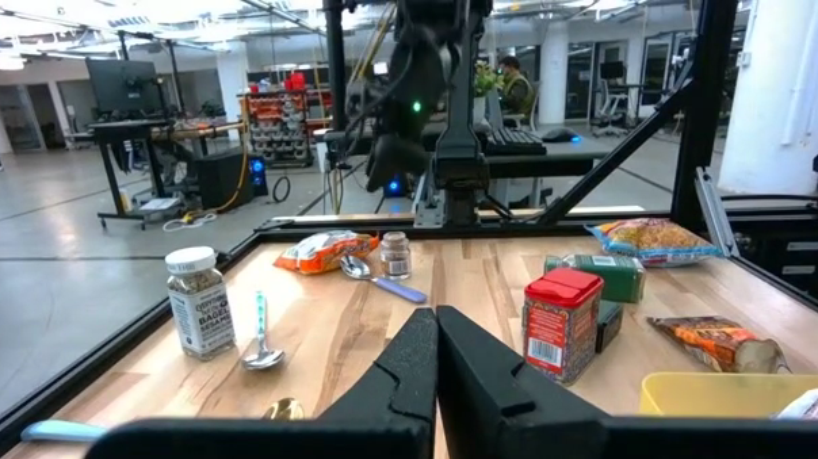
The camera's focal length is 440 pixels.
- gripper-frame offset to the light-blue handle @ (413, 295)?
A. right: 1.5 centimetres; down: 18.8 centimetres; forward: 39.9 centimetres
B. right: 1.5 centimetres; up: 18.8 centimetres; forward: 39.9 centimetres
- A.
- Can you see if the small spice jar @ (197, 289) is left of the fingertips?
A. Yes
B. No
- A.
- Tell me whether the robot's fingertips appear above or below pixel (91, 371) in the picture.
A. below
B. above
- B.
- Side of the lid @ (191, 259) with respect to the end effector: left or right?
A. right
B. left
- B.
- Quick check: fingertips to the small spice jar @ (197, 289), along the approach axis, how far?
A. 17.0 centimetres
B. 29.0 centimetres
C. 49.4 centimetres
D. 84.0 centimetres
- B.
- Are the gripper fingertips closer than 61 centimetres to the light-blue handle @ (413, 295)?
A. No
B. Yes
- B.
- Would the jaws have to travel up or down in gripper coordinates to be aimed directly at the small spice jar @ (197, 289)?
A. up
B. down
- B.
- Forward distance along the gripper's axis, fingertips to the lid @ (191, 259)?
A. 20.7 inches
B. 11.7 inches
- B.
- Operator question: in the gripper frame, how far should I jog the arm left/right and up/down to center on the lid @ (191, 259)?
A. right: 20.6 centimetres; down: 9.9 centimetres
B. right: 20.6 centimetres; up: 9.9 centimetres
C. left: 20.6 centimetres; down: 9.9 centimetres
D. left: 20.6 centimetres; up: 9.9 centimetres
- C.
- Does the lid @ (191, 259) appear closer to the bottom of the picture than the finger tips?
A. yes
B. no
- B.
